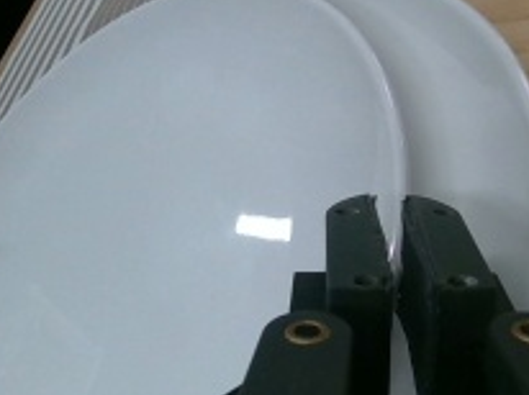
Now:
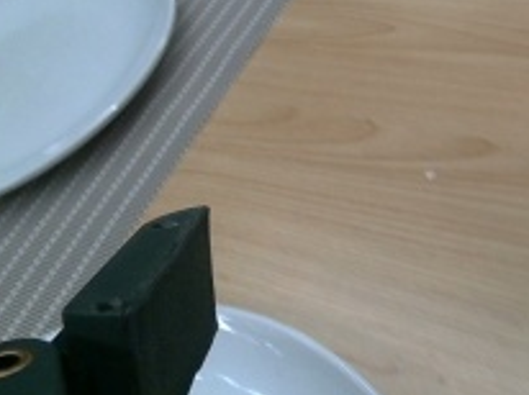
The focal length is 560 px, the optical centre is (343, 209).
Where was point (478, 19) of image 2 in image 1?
out of view
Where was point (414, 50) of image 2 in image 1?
out of view
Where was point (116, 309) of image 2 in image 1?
on the gripper
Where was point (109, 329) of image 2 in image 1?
on the gripper
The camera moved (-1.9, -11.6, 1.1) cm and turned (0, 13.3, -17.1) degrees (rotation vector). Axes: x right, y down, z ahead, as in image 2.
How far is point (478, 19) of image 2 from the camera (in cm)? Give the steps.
Match in image 1: out of view, so can't triangulate
Depth by eye ≈ 26.0 cm
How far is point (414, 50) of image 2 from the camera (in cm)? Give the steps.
Match in image 1: out of view, so can't triangulate
Depth by eye ≈ 25.9 cm
